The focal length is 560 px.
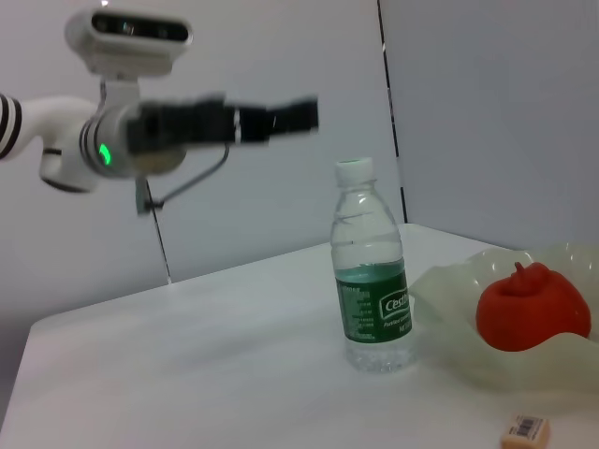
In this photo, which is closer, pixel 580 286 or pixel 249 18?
pixel 580 286

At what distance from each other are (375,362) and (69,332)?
1.389 feet

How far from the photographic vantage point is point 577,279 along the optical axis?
520 mm

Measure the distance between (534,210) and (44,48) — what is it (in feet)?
2.182

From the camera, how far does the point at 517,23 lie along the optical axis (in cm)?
63.7

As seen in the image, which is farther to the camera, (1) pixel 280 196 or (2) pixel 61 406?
(1) pixel 280 196

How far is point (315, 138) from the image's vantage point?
90.2cm

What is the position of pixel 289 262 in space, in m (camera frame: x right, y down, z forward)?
(-0.024, 0.055, 0.855)

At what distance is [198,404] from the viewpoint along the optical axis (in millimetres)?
480

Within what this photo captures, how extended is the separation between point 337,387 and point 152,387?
6.96 inches

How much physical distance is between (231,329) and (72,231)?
330 millimetres

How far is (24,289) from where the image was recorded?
79.8 centimetres

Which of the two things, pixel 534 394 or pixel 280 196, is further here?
pixel 280 196

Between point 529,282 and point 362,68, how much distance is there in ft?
1.755

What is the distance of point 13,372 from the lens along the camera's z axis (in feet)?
2.649

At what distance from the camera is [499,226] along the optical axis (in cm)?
75.3

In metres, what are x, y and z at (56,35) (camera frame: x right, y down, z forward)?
(-0.332, -0.255, 0.764)

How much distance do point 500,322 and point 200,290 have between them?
452 mm

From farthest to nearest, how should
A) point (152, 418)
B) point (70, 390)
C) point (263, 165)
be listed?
point (263, 165) → point (70, 390) → point (152, 418)

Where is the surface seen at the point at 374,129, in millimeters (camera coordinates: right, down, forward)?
(113, -157, 925)

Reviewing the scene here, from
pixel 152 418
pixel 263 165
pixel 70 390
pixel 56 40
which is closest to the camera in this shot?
pixel 152 418

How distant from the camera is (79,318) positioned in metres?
0.757

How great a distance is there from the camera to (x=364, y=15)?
2.903 feet
